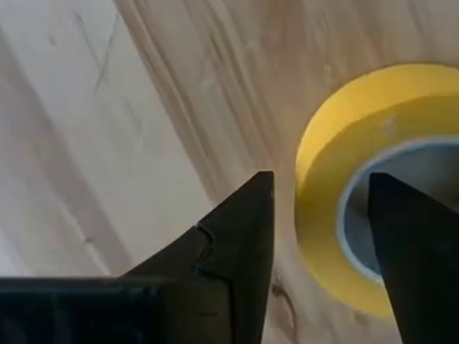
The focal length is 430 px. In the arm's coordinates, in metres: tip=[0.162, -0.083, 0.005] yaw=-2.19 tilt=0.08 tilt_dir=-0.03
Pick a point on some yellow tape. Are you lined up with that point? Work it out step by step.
Yellow tape: at (437, 187)
Spot straight below the gripper: (323, 200)
Gap right in the image ~ 0.030 m
Gap up in the image ~ 0.001 m
Image right, in the arm's axes = (cos(yaw), sin(yaw)) = (cos(-2.19), sin(-2.19)) = (-0.580, -0.814)
Image up, in the arm's axes = (-sin(yaw), cos(yaw)) = (0.814, -0.580)
Move = gap right * image right + gap up * image up = 0.030 * (-0.580, -0.814) + 0.001 * (0.814, -0.580) = (-0.017, -0.025) m
New position = tip + move = (0.162, -0.083) + (-0.017, -0.025) = (0.145, -0.108) m
Length of the move = sqrt((-0.017)**2 + (-0.025)**2) = 0.030 m
Lined up (within 0.02 m)? 0.030 >= 0.02, so no
